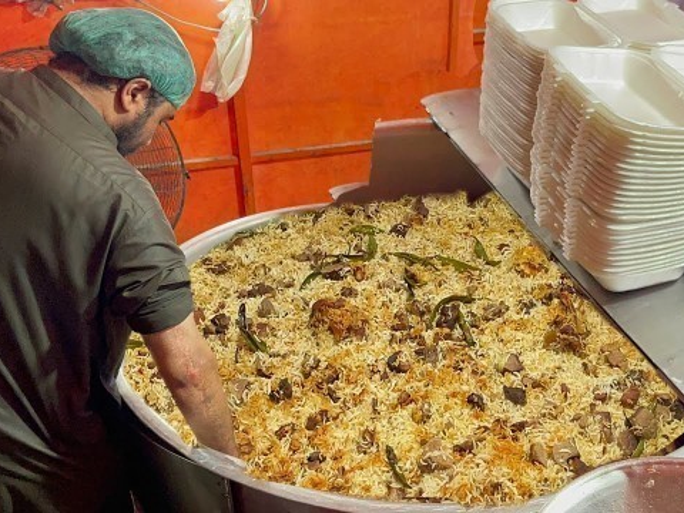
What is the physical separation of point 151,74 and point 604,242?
1342mm

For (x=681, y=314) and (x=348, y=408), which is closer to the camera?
(x=681, y=314)

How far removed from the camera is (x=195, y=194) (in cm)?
546

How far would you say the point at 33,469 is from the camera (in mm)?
2424

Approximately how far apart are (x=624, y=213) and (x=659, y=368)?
16.0 inches

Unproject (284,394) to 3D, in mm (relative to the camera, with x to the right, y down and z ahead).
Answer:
(-198, 473, 2644)

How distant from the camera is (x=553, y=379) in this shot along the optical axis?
8.63 feet

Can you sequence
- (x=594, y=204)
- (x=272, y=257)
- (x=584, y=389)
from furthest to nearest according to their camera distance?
(x=272, y=257), (x=584, y=389), (x=594, y=204)

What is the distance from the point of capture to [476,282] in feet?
10.1

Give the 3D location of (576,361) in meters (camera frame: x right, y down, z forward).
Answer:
(0.84, 0.38, 2.70)

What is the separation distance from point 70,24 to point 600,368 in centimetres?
203

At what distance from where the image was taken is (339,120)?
18.0 ft

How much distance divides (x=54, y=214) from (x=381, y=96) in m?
3.75

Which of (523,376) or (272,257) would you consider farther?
(272,257)

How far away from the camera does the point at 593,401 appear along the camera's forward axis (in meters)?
2.53

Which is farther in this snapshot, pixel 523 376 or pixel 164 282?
pixel 523 376

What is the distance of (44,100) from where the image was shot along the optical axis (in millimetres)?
2035

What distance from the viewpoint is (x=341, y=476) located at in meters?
2.34

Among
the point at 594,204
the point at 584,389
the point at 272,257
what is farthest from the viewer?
the point at 272,257

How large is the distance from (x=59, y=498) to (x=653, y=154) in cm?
208

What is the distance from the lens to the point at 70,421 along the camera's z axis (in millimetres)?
2375

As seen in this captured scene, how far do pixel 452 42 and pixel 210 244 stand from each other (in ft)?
9.02

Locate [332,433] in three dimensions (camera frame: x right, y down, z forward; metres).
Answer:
(-0.03, 0.57, 2.48)
